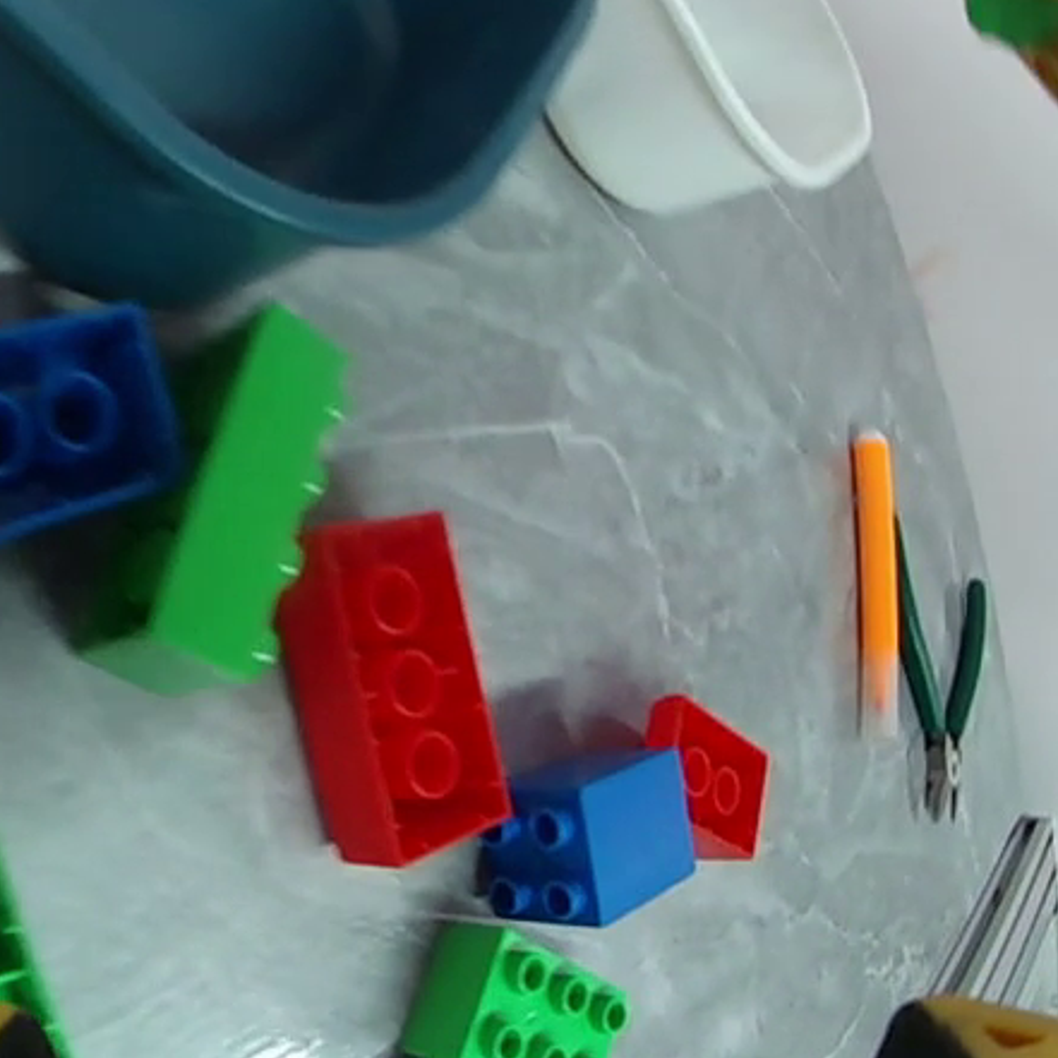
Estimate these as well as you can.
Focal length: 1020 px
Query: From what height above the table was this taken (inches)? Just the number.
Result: 6.5
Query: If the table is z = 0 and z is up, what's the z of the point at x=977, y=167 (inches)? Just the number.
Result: 2.2
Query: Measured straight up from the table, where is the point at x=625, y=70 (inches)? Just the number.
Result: 1.5
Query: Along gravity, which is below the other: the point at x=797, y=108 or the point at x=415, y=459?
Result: point at x=415, y=459
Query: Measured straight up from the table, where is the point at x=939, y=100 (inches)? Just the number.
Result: 1.9
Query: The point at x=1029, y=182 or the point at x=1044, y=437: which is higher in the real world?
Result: point at x=1029, y=182
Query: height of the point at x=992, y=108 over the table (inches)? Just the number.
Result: 3.2
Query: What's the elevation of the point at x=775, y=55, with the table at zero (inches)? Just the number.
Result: 1.4
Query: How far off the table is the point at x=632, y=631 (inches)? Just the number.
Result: 0.0
